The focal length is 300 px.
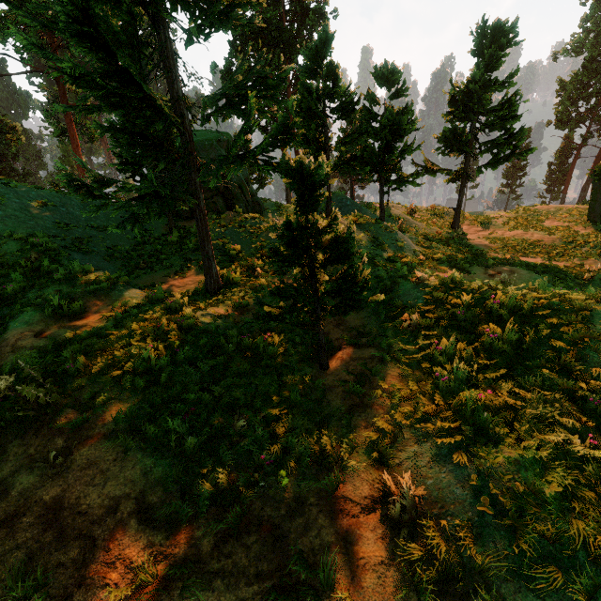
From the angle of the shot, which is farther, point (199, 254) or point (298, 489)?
point (199, 254)

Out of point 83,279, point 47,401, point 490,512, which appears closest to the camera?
point 490,512

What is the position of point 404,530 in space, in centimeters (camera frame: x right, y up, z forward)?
(100, -221, 290)

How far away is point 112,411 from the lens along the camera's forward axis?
4.45m

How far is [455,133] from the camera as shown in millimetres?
17672

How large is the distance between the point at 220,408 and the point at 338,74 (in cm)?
1092

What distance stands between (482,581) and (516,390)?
2.25 meters

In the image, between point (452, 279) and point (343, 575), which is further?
point (452, 279)

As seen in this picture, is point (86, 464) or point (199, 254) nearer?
point (86, 464)

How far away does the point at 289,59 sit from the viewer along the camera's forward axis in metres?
25.7

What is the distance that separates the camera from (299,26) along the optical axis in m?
26.3

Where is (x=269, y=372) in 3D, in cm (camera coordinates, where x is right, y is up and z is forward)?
(-57, -135, 566)

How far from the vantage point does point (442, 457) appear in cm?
334

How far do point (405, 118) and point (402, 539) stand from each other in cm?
1379

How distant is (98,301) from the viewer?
7.04 m

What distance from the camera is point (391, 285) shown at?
7.55 meters

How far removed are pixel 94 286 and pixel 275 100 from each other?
21.6 ft

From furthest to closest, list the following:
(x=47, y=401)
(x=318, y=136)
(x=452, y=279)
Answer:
(x=318, y=136) > (x=452, y=279) > (x=47, y=401)

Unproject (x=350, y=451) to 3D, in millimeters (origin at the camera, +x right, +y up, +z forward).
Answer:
(654, -1962, 3912)

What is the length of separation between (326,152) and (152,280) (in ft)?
26.4

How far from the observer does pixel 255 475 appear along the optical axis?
3.56 meters

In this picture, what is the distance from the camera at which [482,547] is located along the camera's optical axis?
8.48 feet

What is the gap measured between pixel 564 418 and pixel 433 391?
1.47 metres
